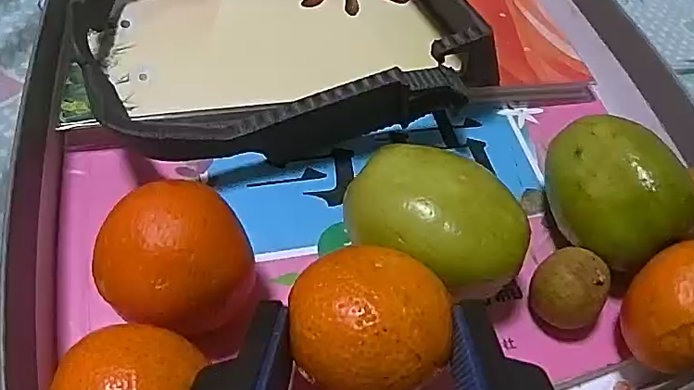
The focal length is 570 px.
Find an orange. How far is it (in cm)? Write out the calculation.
Position in the image: (367, 313)
Opposite edges: (289, 323), (450, 323)
Size in pixels = 450 − 289 = 161 px
Physical size ≈ 3.4 cm
Distance = focal length × physical size ÷ size in pixels = 570 × 3.4 ÷ 161 = 12.0 cm
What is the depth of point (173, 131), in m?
0.154
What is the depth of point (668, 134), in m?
0.206
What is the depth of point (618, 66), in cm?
22.9
